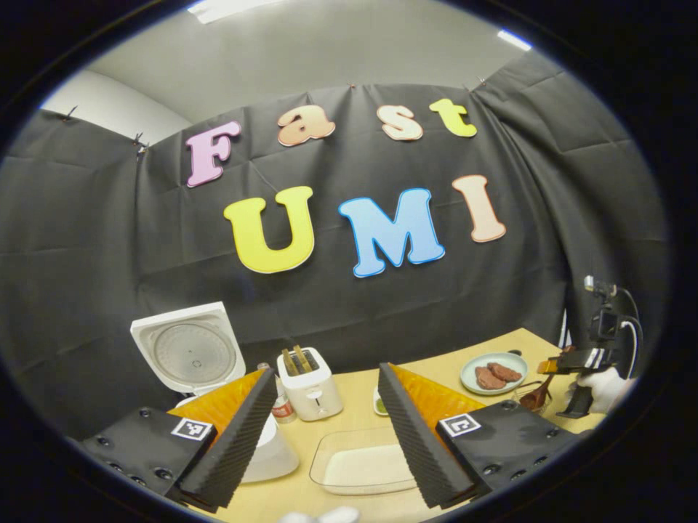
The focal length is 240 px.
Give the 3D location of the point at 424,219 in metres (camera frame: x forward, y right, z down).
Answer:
(0.869, 0.301, -0.185)

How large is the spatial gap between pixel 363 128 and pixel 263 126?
45.4 centimetres

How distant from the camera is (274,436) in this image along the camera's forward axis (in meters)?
0.289

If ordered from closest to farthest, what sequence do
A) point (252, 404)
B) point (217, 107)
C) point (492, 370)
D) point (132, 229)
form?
point (252, 404) < point (492, 370) < point (132, 229) < point (217, 107)

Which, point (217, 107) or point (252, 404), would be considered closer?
point (252, 404)

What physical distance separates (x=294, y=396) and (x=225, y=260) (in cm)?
63.8

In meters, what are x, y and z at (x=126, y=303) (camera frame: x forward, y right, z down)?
(0.639, -0.947, 0.204)

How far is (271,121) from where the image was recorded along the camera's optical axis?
848 mm

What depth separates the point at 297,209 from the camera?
854 mm

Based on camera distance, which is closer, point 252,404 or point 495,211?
point 252,404

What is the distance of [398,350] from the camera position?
877 millimetres

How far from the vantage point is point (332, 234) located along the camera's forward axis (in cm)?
86.5

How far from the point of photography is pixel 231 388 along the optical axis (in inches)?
4.00

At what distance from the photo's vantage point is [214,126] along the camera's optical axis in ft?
2.710

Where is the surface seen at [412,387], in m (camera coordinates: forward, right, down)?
(0.113, 0.039, 0.082)

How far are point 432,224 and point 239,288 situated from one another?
0.817 metres

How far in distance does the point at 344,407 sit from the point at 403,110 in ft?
4.535

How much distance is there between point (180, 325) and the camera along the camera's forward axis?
1.372 feet

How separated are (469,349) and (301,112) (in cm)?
136.3

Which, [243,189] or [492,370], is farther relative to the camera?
[243,189]

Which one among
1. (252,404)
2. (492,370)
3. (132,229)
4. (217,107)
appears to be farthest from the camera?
(217,107)

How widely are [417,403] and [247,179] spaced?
995 millimetres

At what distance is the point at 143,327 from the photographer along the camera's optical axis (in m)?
0.352
